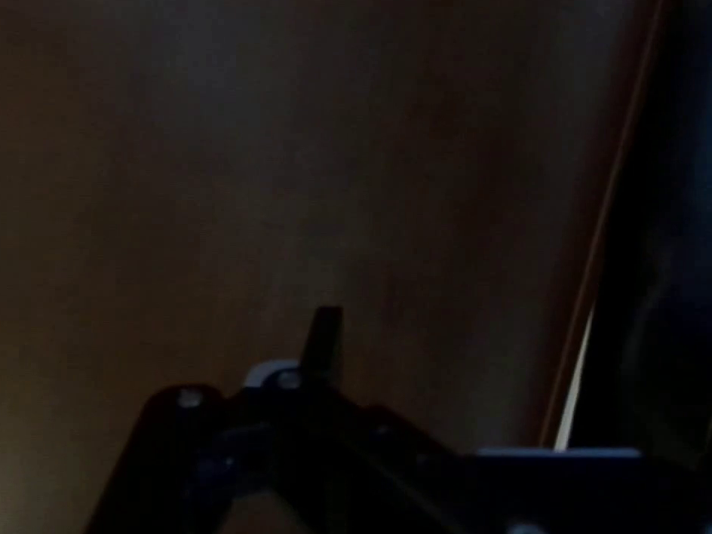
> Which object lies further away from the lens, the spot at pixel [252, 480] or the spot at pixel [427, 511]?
spot at pixel [252, 480]
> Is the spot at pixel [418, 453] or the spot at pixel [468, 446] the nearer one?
spot at pixel [418, 453]
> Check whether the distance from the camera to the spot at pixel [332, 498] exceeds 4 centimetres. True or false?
True.
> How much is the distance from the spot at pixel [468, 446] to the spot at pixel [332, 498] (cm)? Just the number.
12.4
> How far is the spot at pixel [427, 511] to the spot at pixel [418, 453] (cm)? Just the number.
1.2
